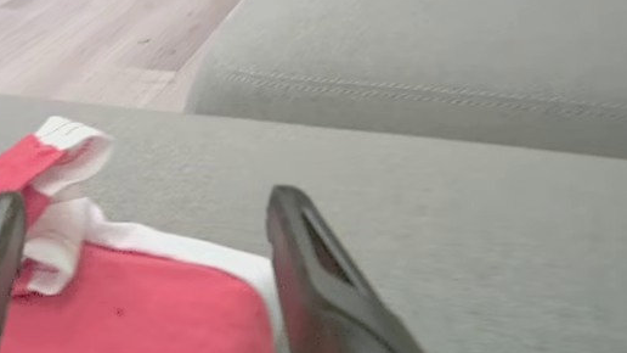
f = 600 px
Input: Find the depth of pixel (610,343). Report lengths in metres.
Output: About 0.241 m from the camera.
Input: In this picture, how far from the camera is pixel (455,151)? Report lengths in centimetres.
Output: It's roughly 36.2 cm from the lens.
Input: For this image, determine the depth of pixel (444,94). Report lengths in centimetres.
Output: Roughly 50.0 cm.
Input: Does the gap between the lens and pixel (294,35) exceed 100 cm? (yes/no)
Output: No
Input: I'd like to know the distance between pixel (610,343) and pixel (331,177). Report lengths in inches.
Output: 5.3 in
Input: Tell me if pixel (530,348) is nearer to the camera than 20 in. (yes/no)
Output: Yes
